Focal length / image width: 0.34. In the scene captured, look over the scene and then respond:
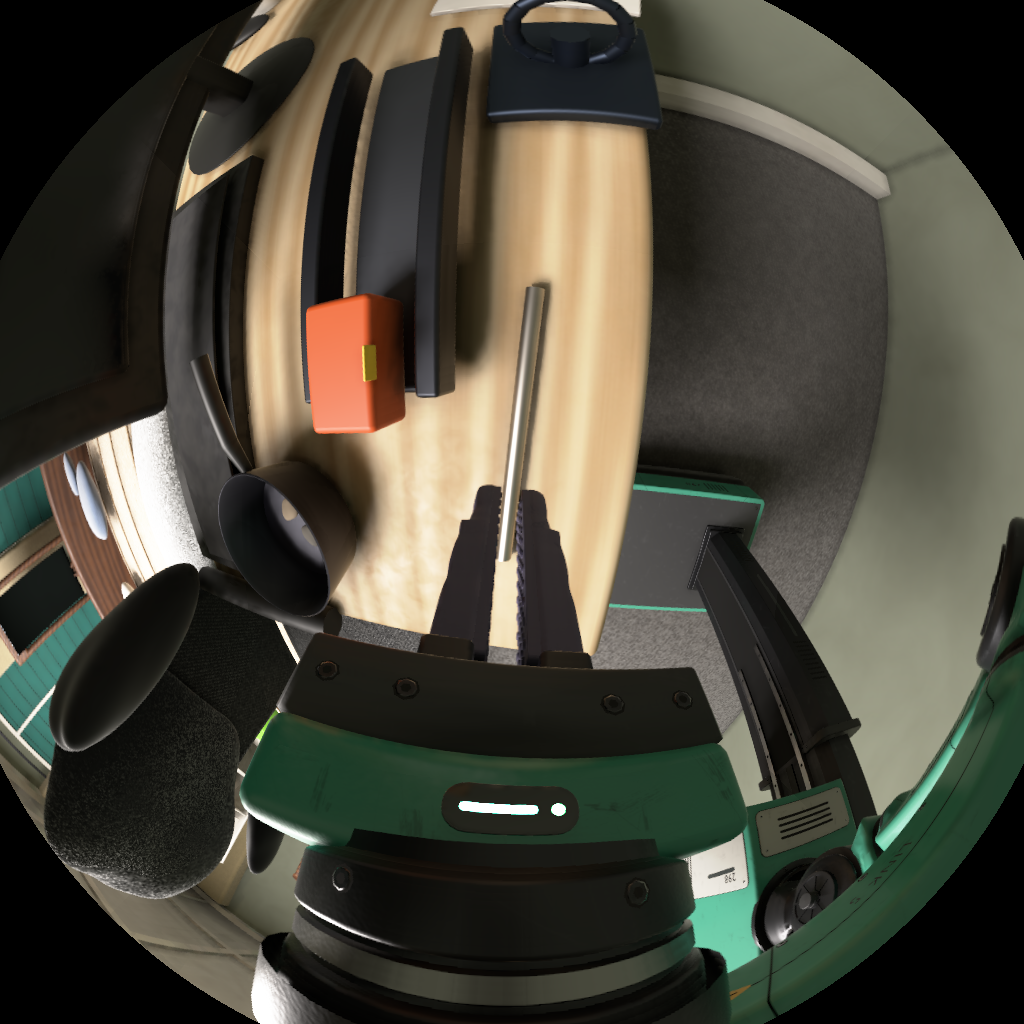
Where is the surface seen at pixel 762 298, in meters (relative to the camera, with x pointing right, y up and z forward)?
(0.776, 0.661, 0.718)

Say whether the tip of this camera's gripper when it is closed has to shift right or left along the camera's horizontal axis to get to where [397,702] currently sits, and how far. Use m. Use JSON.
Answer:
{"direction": "left", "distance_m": 0.018}

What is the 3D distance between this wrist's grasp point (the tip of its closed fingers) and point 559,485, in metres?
0.161

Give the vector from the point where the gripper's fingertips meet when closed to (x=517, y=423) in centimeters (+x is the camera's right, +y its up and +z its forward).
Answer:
(0.6, 7.1, 11.9)

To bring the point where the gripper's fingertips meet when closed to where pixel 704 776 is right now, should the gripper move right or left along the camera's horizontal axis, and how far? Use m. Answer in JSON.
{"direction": "right", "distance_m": 0.033}

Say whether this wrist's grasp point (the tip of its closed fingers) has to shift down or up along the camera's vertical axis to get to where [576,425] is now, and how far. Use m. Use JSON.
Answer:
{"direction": "up", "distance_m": 0.072}

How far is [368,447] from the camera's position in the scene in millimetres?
336

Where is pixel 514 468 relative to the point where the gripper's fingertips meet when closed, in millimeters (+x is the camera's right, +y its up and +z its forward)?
(3, 34, 137)

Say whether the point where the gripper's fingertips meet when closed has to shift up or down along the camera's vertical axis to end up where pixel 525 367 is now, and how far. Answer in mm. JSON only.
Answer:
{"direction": "up", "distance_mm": 114}

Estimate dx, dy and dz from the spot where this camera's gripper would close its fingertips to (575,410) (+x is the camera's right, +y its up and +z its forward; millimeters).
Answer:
(57, 85, 121)

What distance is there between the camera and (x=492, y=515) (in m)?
0.136

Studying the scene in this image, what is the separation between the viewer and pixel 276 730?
1.47 inches

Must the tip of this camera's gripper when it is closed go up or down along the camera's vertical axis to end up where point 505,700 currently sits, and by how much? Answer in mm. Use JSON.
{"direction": "down", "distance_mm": 37}

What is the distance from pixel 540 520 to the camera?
0.136 metres

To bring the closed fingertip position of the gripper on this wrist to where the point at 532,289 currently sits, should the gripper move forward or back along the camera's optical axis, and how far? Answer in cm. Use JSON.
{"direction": "forward", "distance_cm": 6.8}

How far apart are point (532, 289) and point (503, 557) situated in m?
0.252

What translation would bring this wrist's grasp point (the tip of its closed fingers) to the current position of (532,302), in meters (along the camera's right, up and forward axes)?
(0.018, 0.164, 0.073)

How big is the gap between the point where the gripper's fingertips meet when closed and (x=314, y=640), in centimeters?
12.2
